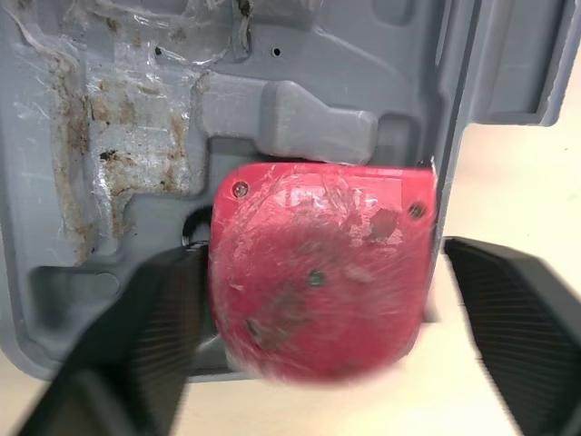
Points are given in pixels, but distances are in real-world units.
What distance separates pixel <55, 125> from pixel <421, 138>?
9.7 cm
What's the camera's distance to pixel <55, 125>?
8.1 cm
I need the actual distance from pixel <54, 207> to pixel <337, 179>, not the on-screen one.
6.9 cm
Depth estimate for pixel <408, 339>, please.
8.6 cm
Is pixel <337, 179> out past 20 cm from the camera? (yes/no)
no
